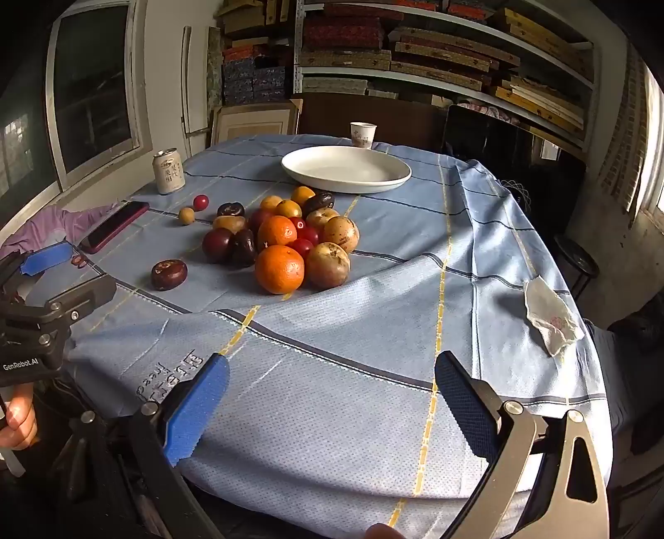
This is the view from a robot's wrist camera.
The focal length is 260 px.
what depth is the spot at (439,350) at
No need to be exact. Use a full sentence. The scene depth at the spot at (439,350) is 205 millimeters.
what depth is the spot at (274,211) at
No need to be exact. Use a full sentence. The scene depth at the spot at (274,211) is 325 millimeters.
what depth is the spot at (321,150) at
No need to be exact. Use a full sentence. The scene depth at the spot at (321,150) is 543 millimeters.
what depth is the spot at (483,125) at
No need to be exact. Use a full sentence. The scene depth at the spot at (483,125) is 1008 millimeters.
